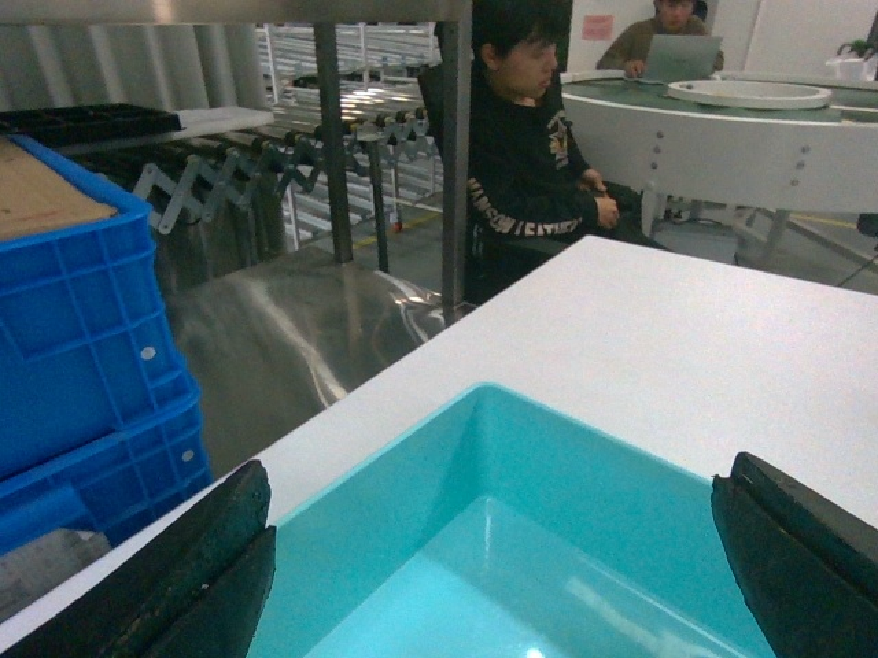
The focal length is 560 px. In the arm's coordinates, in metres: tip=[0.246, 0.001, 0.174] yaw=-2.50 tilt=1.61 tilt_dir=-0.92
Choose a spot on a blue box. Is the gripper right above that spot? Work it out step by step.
Blue box: at (92, 363)
Going straight down, the gripper lands: below the image
Offset right in the image: about -0.265 m
Offset up in the image: about 0.263 m
Image right, in the arm's axes = (cos(yaw), sin(yaw)) = (cos(-2.50), sin(-2.50)) = (-0.801, -0.598)
Image up, in the arm's axes = (-sin(yaw), cos(yaw)) = (0.598, -0.801)
Move = offset right * image right + offset up * image up = -0.265 * (-0.801, -0.598) + 0.263 * (0.598, -0.801) = (0.370, -0.052) m
Goal = tip + move = (0.246, 0.001) + (0.370, -0.052) = (0.616, -0.051) m
Length of the move = sqrt(0.370^2 + (-0.052)^2) = 0.374 m
Lined up (within 0.02 m)? 0.374 >= 0.02, so no
